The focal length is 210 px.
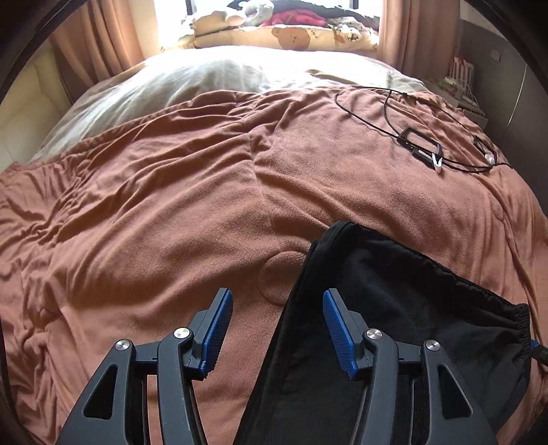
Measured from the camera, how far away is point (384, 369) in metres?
0.05

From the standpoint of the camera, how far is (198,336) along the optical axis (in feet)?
0.24

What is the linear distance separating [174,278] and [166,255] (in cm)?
2.6

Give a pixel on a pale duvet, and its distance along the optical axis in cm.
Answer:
[206, 79], 37.5 cm

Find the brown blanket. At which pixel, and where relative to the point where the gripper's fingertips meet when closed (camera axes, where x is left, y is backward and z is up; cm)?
[171,205], offset (12.1, -9.7, 7.3)

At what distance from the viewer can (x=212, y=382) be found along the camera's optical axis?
0.14 meters

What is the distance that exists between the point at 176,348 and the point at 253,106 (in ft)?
1.38

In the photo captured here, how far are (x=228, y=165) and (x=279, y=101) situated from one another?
0.625 ft

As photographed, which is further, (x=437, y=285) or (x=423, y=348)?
(x=437, y=285)

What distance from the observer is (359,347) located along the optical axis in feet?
0.23

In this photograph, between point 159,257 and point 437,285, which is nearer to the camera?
point 437,285

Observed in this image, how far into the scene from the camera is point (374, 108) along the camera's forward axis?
34.0 cm

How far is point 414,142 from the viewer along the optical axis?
0.28 metres

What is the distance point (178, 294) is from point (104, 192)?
242 mm

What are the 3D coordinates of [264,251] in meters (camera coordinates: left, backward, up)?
(0.009, -0.189, -0.012)

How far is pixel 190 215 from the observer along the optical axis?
219mm

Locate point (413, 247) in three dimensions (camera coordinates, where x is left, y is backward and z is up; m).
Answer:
(-0.145, -0.186, -0.010)

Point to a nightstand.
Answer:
(476,118)

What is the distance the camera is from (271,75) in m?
0.46

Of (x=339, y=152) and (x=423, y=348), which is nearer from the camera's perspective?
(x=423, y=348)

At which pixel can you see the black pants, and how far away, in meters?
(394, 308), 0.146 meters
